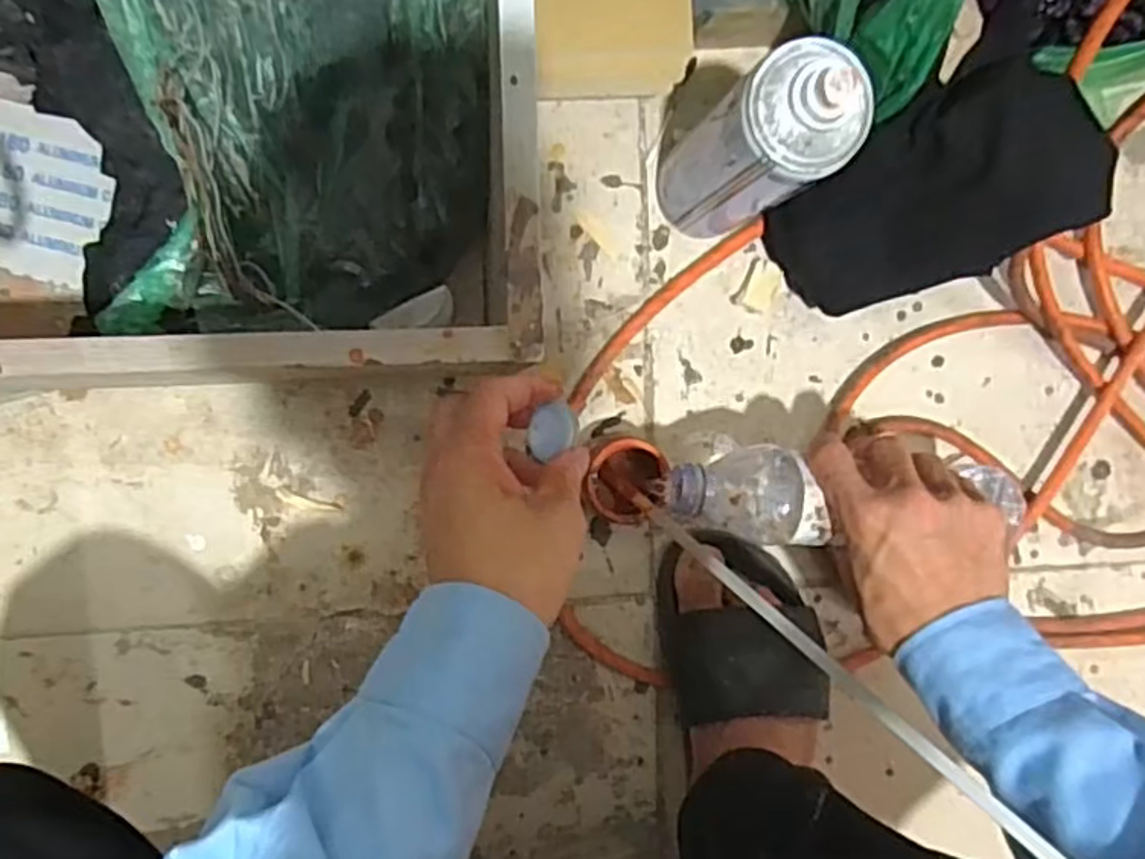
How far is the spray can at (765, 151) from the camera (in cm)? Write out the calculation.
Opposite edges: (681, 234), (858, 57)
True size ≈ 13.9 cm
Size in the image = √((858 − 681)² + (234 − 57)²) = 250 px
Focal length ≈ 850 px
Distance = focal length × true size ÷ size in the image = 850 × 13.9 ÷ 250 = 47.3 cm
